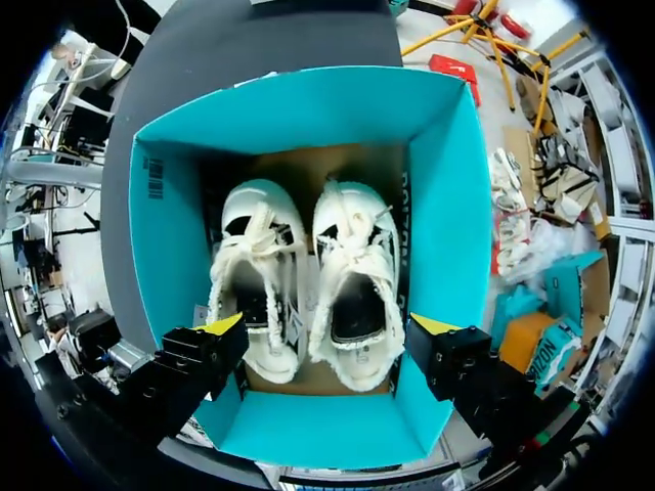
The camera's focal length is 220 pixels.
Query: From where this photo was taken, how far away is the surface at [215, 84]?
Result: 25.8 cm
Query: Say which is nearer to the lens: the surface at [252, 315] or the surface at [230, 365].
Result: the surface at [230, 365]
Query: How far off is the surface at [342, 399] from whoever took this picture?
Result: 28.5 cm
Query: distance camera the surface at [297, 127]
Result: 19.3 cm
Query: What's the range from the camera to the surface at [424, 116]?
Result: 16.1 cm
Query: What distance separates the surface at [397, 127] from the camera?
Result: 19.7 cm
